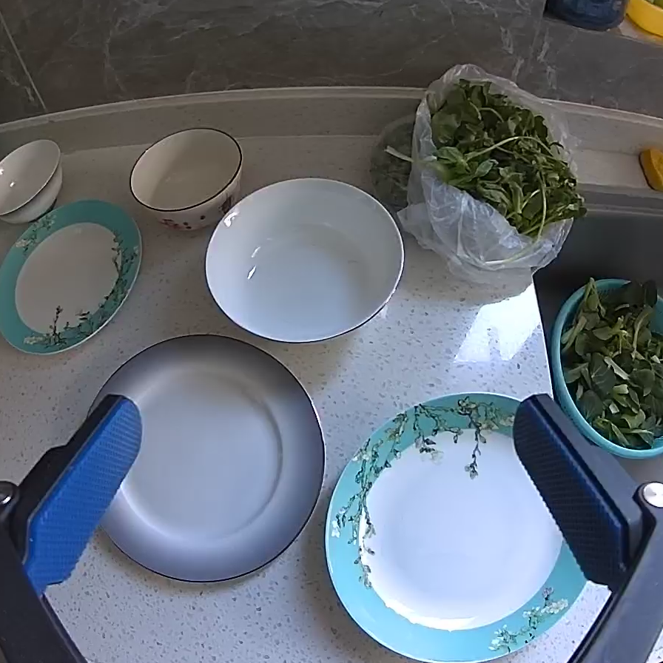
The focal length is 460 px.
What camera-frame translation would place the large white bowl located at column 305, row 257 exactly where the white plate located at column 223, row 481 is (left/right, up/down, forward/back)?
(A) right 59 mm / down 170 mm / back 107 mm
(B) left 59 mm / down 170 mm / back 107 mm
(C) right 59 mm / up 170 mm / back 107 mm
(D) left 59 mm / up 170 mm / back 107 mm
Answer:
B
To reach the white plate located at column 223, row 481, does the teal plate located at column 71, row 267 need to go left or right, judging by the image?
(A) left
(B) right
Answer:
B
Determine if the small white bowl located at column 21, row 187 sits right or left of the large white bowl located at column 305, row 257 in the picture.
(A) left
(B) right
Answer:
A
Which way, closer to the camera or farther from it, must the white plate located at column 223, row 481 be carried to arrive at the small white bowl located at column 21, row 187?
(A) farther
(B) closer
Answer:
A
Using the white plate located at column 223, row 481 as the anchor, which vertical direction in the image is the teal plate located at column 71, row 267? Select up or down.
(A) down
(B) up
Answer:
B
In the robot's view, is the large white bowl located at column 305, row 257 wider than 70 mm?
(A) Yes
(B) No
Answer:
A
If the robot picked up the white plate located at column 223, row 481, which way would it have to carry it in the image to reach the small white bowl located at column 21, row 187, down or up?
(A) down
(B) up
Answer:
B
